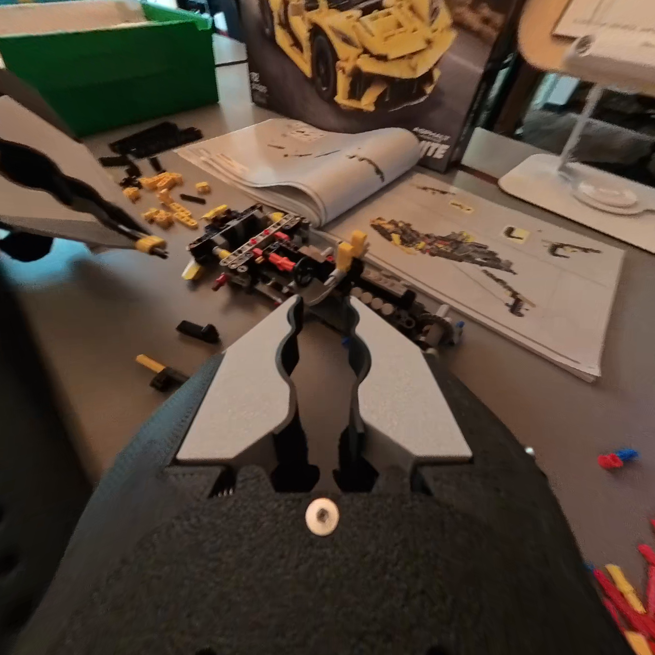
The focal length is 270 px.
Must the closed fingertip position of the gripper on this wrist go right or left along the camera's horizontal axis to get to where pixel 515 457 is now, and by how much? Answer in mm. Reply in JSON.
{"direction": "right", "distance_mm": 44}

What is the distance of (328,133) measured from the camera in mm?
430

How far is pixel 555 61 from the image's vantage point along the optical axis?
267 mm

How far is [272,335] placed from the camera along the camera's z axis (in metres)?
0.103

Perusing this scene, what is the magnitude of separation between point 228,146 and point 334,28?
200mm

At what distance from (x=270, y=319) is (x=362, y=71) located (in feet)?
1.394

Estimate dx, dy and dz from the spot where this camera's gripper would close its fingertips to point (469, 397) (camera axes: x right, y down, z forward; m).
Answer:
(0.041, 0.035, -0.074)

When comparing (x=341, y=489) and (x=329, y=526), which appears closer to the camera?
(x=329, y=526)

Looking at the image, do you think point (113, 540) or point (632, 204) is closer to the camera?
point (113, 540)

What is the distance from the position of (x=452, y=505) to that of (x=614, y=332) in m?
0.276

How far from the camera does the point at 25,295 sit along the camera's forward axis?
0.220m

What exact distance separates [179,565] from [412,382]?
6.6 cm

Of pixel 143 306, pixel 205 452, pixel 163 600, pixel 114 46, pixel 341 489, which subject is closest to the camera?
pixel 163 600

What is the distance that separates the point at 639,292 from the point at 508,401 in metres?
0.201

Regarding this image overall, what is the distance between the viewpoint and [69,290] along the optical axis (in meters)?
0.226

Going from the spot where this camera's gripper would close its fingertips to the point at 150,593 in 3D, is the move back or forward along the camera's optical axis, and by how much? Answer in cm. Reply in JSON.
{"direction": "back", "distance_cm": 11.1}

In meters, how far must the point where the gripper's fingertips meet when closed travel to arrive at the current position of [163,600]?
0.127

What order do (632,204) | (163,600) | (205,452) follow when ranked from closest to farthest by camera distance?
1. (163,600)
2. (205,452)
3. (632,204)

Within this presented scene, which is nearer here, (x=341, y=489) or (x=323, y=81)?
(x=341, y=489)

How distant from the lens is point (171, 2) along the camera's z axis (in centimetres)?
278.7

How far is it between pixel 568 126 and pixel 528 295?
11.361 feet

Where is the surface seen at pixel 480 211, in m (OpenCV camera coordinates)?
(0.180, -0.137, 0.323)

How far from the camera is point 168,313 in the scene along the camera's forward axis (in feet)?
0.715

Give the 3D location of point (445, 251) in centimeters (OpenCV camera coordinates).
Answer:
(11.9, -7.7, 27.7)

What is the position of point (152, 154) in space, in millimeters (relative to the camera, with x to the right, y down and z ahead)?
(-237, -235, 373)

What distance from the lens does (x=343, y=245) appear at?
0.175 m

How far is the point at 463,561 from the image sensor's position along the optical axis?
0.145ft
